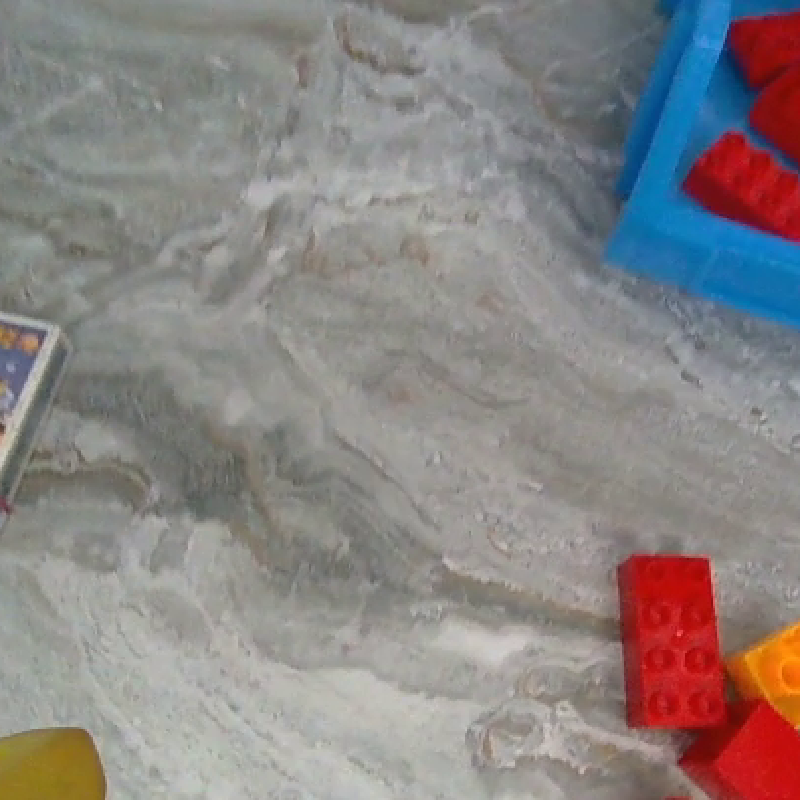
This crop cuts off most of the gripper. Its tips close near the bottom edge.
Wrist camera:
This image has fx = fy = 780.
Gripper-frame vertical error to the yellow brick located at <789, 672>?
down 12.4 centimeters
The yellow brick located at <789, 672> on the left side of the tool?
no
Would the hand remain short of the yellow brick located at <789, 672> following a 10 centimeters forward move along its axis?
yes
